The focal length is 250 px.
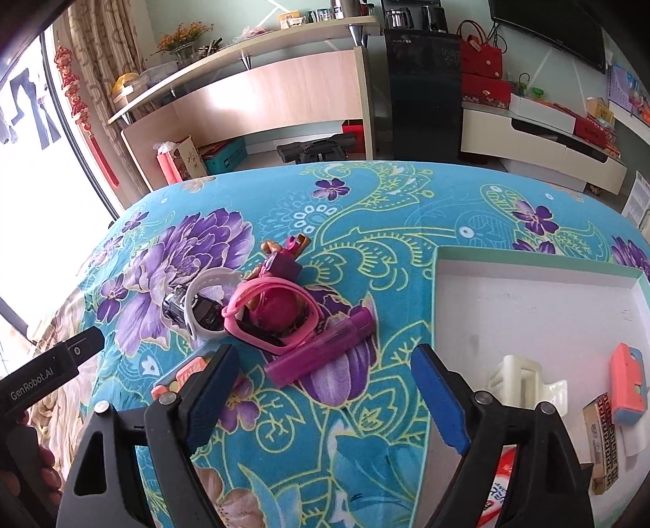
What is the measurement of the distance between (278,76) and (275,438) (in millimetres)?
1438

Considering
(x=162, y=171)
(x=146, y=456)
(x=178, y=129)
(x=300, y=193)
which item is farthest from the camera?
(x=178, y=129)

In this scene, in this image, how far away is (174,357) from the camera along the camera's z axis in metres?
0.174

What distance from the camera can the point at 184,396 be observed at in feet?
0.223

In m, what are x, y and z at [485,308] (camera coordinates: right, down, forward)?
(0.121, 0.032, 0.159)

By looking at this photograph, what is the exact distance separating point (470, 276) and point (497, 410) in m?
0.141

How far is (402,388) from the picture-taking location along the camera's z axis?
0.455 feet

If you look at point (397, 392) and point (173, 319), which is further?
point (173, 319)

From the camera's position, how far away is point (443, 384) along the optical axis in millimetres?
78

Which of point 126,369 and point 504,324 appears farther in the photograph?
point 126,369

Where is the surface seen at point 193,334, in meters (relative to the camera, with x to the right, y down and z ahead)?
(-0.091, 0.048, 0.151)

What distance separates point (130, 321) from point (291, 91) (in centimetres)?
131.8

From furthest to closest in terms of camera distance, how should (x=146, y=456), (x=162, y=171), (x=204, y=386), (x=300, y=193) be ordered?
(x=162, y=171), (x=300, y=193), (x=146, y=456), (x=204, y=386)

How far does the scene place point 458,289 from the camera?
17.5 centimetres

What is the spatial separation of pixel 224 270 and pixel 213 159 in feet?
4.639

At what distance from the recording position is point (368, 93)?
70.4 cm

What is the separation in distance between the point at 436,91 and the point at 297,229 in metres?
1.043

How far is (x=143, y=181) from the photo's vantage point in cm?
114.1

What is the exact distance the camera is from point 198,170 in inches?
49.42

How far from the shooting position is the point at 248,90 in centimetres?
110.8

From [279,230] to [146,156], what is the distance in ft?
4.564

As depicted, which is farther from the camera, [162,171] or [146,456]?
[162,171]

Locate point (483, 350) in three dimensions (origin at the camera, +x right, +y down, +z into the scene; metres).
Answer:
(0.109, 0.057, 0.139)
